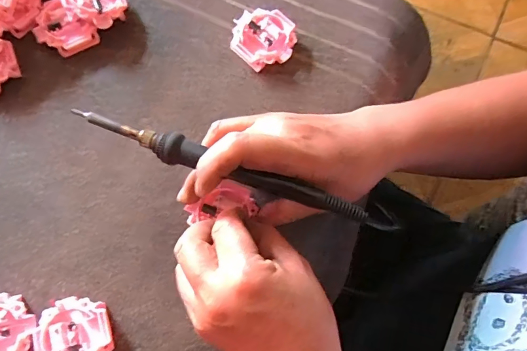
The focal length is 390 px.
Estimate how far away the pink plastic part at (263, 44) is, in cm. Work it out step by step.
Edge pixels: (230, 40), (297, 40)
Actual span ≈ 5.8 cm
Apparent span = 297 - 230 = 67 px
Distance = focal length * actual span / apparent span = 390 * 5.8 / 67 = 33.8 cm
